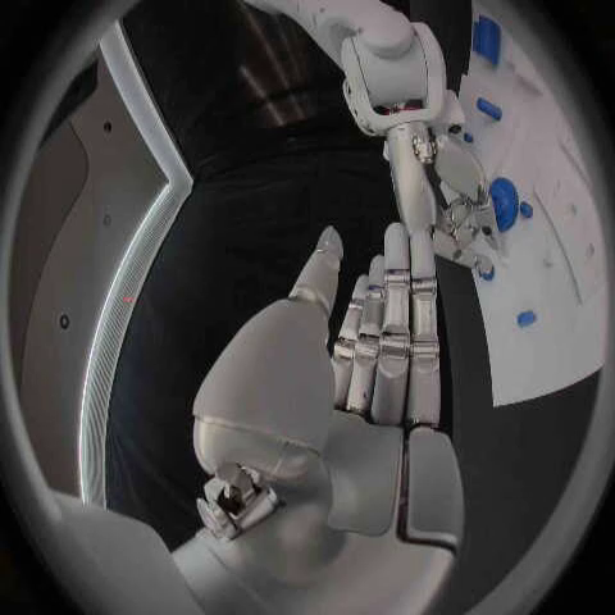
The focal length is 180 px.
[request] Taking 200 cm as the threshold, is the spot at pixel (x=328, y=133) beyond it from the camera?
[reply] No.
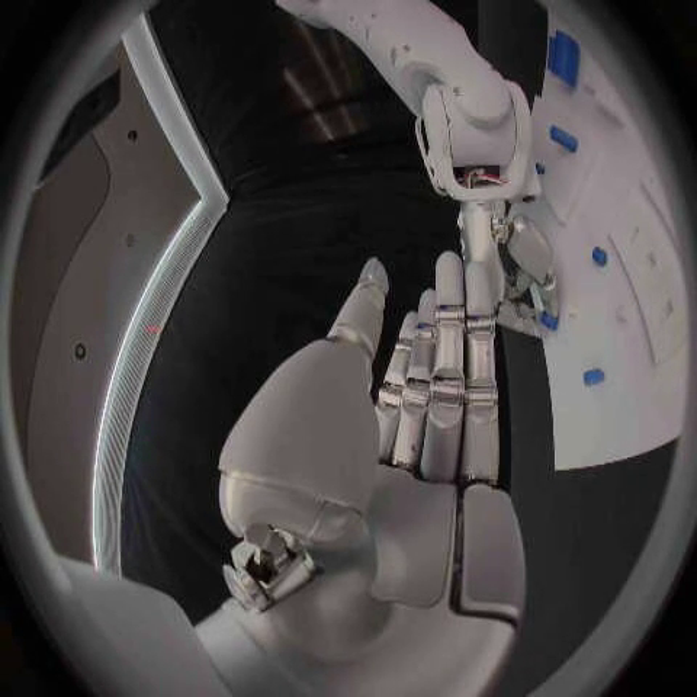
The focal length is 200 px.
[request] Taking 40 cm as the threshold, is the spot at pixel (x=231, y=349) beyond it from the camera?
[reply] Yes.
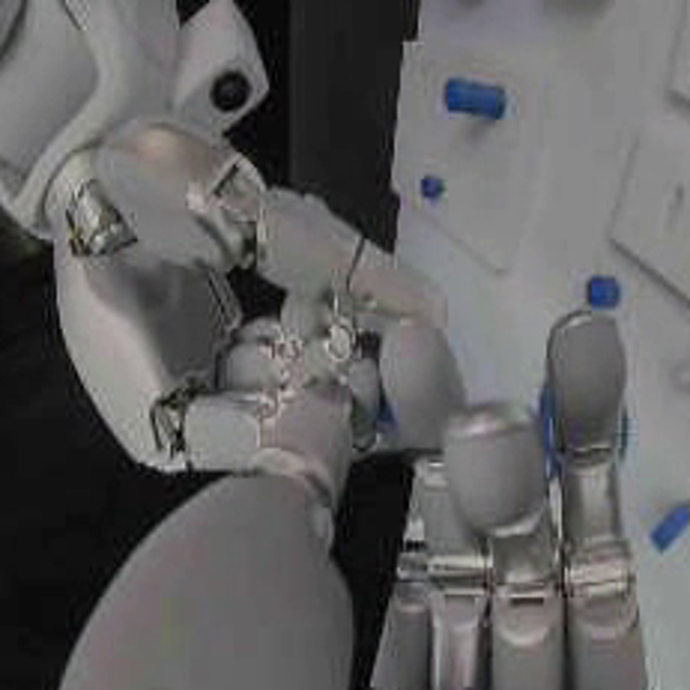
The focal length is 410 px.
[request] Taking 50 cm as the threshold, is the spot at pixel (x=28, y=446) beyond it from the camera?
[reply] Yes.
